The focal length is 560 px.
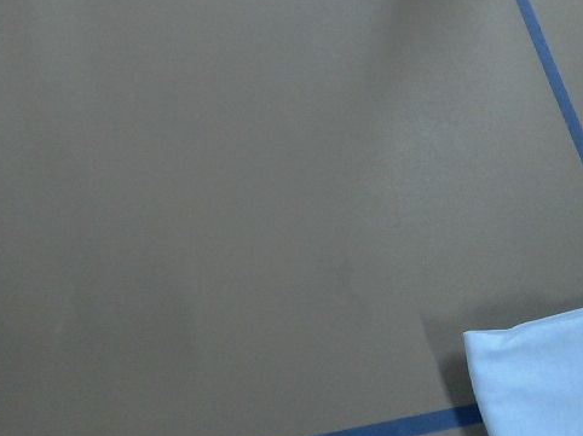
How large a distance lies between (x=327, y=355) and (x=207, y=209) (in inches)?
4.19

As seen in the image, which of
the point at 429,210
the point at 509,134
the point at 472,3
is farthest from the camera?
the point at 472,3

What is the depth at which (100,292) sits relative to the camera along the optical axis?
11.97 inches

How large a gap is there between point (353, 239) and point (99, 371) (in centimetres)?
15.4

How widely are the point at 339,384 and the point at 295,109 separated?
0.168m

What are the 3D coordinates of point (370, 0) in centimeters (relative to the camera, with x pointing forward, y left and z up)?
(39.0, -5.6, 15.3)

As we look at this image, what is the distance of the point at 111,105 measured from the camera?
0.343 metres

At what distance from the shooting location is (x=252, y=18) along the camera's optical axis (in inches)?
14.78

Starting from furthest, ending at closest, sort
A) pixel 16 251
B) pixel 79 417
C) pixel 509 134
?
pixel 509 134, pixel 16 251, pixel 79 417

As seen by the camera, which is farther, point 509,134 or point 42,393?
point 509,134

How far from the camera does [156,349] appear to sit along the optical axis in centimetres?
29.7

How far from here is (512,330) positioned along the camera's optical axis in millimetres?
317

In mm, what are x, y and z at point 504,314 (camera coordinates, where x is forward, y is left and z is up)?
(321, -121, -55)

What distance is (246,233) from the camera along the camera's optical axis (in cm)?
32.3

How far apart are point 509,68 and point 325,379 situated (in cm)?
24.4

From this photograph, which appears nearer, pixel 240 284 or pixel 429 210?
pixel 240 284

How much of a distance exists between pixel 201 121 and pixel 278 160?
5.4cm

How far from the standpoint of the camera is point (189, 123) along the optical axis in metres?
0.344

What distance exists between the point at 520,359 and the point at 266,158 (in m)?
0.184

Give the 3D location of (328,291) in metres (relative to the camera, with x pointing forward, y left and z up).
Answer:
(0.316, -0.021, -0.041)

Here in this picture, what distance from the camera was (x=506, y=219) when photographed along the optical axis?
0.342 metres

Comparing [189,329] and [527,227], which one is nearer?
[189,329]

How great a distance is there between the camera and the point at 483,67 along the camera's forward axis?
1.245 feet
